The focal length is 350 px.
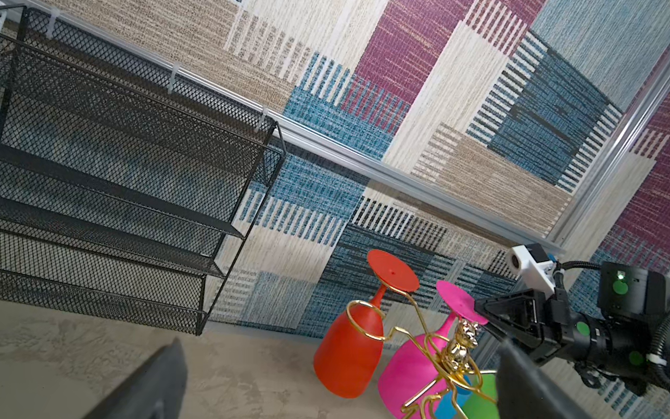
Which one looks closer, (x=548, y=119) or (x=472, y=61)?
(x=472, y=61)

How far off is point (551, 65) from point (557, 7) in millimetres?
103

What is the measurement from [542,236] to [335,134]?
649 millimetres

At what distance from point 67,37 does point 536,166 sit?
2.912 feet

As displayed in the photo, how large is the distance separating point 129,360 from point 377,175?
1.533 ft

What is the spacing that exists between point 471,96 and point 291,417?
617 millimetres

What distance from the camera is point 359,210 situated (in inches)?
28.24

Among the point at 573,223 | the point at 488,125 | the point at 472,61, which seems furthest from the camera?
the point at 573,223

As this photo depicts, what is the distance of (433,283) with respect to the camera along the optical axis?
0.885 meters

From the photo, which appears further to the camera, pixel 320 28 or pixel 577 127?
pixel 577 127

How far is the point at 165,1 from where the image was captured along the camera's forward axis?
45.1 centimetres

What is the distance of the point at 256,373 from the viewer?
25.33 inches

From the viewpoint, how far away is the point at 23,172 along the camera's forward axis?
48.6 cm

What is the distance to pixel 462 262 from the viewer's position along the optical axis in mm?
881

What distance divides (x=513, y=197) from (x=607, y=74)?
1.046 feet

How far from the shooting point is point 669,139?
0.755 metres

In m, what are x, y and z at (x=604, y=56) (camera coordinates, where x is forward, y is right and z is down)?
(0.704, 0.574, -0.306)

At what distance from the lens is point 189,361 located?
59.8 cm

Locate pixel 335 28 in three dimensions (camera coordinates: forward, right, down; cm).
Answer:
(52.6, 0.0, -26.9)

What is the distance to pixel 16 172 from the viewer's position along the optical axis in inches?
19.12

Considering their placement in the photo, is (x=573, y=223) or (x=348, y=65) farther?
(x=573, y=223)

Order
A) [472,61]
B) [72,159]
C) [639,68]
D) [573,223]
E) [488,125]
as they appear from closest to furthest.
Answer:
[72,159], [472,61], [488,125], [639,68], [573,223]

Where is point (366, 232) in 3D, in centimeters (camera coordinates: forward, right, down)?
(75.0, 6.6, 4.0)
